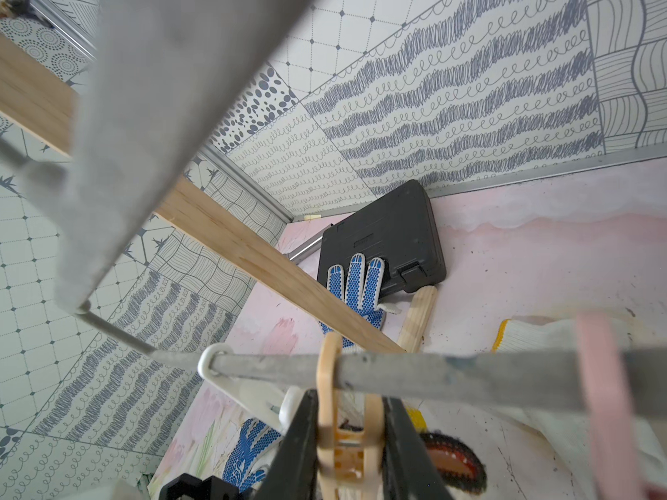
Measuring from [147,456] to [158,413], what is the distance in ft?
0.30

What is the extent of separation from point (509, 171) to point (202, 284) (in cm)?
77.5

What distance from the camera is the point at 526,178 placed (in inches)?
16.98

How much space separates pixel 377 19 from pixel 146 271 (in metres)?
0.71

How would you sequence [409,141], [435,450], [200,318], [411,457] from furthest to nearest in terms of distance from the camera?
[200,318]
[409,141]
[435,450]
[411,457]

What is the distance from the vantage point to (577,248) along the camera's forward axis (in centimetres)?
32.3

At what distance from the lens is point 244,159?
79.2 centimetres

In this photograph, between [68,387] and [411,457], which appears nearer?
[411,457]

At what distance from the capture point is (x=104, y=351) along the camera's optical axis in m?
0.66

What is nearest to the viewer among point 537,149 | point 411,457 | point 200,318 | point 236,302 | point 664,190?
point 411,457

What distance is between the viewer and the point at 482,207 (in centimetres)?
44.5

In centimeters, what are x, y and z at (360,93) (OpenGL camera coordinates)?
(4.6, 24.4, -46.0)

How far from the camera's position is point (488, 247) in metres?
0.40

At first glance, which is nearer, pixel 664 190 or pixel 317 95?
pixel 664 190

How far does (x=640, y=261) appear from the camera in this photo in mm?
277

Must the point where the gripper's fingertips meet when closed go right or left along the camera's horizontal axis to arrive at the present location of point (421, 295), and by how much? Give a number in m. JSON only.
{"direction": "right", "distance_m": 0.129}

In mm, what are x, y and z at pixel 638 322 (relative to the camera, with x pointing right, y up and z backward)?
(293, -65, -256)

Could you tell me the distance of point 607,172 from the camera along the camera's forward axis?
13.51 inches

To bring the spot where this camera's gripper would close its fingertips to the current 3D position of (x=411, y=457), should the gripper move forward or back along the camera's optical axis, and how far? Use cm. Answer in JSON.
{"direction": "back", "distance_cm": 3.1}

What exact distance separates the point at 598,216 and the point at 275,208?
796 mm

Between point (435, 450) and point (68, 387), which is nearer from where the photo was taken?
point (435, 450)

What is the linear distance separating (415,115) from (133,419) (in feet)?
2.88

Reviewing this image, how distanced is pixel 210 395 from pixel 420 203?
0.64 m

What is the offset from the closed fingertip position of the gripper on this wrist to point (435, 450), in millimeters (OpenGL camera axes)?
(51, -53, -57)

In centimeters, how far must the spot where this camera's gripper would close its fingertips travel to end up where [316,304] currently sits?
17.6

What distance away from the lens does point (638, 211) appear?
0.30m

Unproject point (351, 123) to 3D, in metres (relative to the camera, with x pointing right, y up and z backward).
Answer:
(0.036, 0.222, -0.522)
